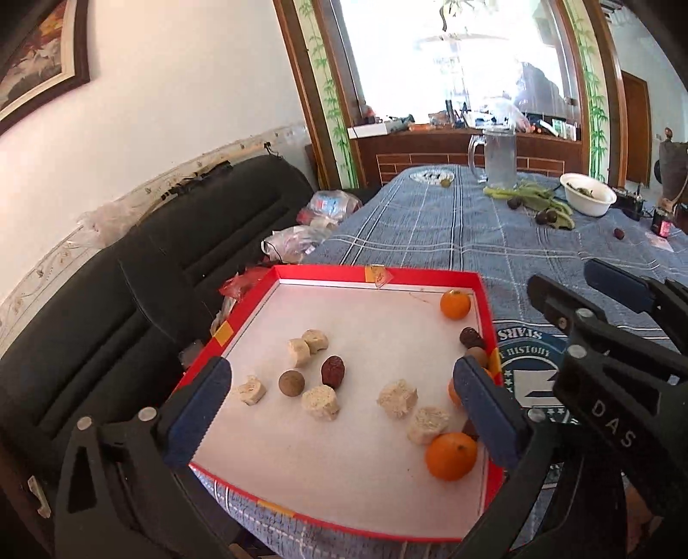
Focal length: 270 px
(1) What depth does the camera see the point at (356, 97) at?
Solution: 120.7 cm
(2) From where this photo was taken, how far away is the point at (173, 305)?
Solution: 74.3 cm
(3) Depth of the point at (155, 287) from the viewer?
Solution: 71.2 cm
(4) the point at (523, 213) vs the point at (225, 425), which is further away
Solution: The point at (523, 213)
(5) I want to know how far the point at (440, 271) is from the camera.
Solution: 28.2 cm
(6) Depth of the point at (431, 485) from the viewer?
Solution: 12.9 cm
